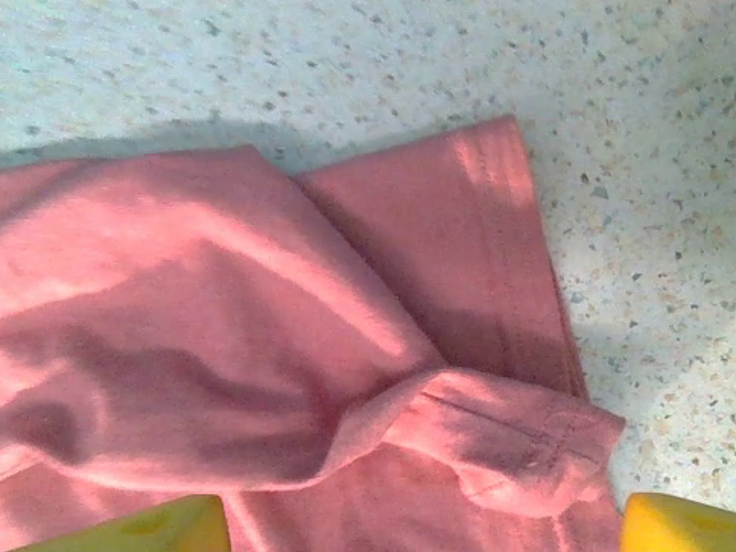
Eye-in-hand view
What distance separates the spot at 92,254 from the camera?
20.2 cm
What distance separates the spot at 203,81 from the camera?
22.3 cm
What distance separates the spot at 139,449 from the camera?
17.8 cm
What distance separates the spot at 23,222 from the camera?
20.7 cm
